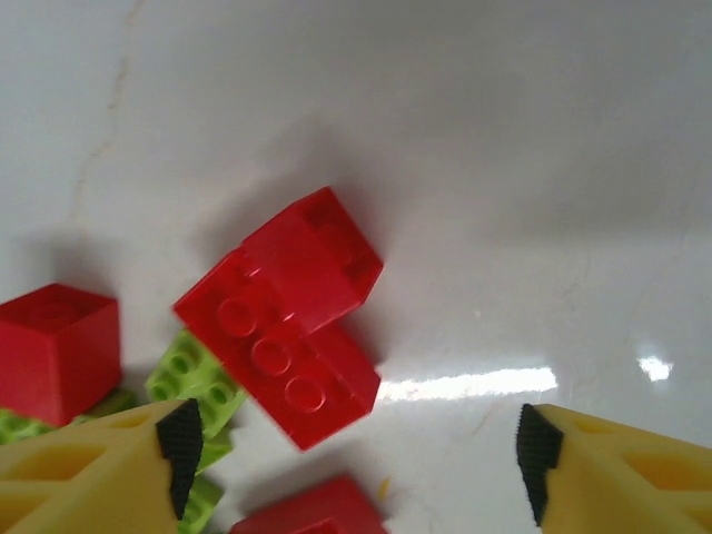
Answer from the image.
[request] A card covers exactly one half of the image, right or left. Which half must it be if the red lego located at (60, 366) is hidden?
A. right B. left
[reply] B.
[request] Measured horizontally, which is nearer the right border of the photo: the lime green brick located at (189, 372) or the red lego located at (60, 366)?
A. the red lego B. the lime green brick
[reply] B.
[request] If the goal is to get the lime green brick located at (189, 372) nearer the photo's vertical midline, should I tap its left or right side?
A. right B. left
[reply] B.
